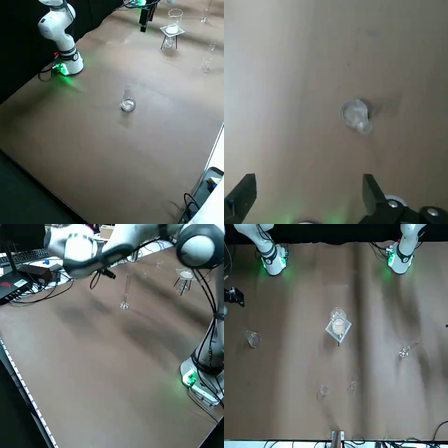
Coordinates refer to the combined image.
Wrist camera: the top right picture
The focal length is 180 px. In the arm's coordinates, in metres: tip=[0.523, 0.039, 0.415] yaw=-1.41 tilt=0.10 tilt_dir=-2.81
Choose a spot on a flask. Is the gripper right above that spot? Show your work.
Flask: pixel (355, 114)
Where the gripper would land: (316, 101)
Error right in the picture ≈ 0.124 m
Error up in the picture ≈ -0.040 m
Picture right, in the arm's axes = (cos(yaw), sin(yaw)) = (cos(-1.41), sin(-1.41)) = (0.160, -0.987)
Picture up, in the arm's axes = (-sin(yaw), cos(yaw)) = (0.987, 0.160)
Move = error right × picture right + error up × picture up = 0.124 × (0.160, -0.987) + (-0.040) × (0.987, 0.160) = (-0.020, -0.129) m
Target = tip + move = (0.523, 0.039) + (-0.020, -0.129) = (0.503, -0.090) m
Distance to move = √((-0.020)² + (-0.129)²) = 0.131 m
Lined up (within 0.02 m)? 0.131 ≥ 0.02, so no
